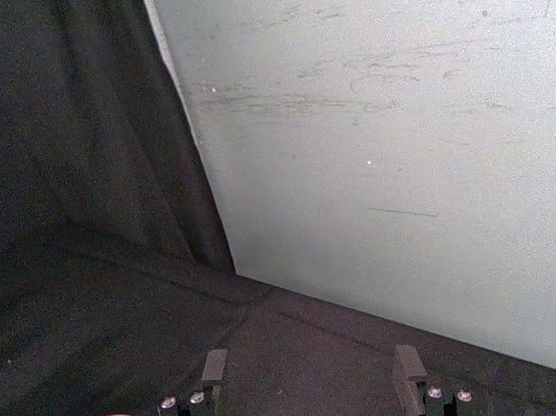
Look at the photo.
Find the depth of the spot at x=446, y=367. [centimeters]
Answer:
Maybe 35.4 centimeters.
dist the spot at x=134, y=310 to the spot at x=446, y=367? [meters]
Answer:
approx 0.372 meters
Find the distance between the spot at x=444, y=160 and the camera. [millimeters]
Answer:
618 millimeters or so.
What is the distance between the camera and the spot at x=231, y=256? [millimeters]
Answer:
Around 1063 millimeters.
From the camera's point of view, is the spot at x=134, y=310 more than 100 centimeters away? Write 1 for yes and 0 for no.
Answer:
0
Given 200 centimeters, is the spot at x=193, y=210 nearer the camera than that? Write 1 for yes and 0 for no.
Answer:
1
